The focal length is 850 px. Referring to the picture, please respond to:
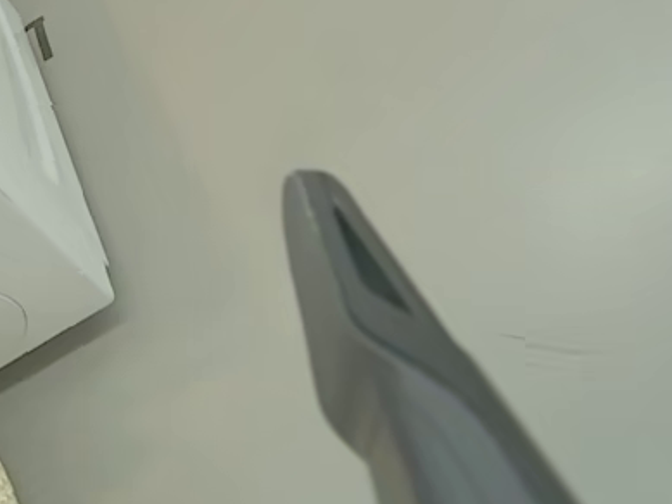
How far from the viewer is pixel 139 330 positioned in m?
0.598

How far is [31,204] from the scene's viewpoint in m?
0.501

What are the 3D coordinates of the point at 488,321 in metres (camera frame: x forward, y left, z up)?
(0.544, -0.082, -0.038)

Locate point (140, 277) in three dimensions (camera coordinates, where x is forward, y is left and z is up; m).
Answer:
(0.621, 0.139, -0.021)

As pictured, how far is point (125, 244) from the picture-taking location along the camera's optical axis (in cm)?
64.2

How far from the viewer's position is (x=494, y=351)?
0.534 meters

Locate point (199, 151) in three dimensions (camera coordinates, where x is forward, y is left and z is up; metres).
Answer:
(0.673, 0.104, 0.078)

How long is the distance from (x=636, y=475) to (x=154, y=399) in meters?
0.267

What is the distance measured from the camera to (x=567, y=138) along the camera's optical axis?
0.598m

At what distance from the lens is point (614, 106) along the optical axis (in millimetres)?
601

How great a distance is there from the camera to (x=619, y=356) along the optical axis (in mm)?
517

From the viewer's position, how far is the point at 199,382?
56.6 cm

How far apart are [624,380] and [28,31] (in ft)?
1.992

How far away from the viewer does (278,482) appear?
1.712 ft

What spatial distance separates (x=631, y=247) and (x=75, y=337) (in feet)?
1.163
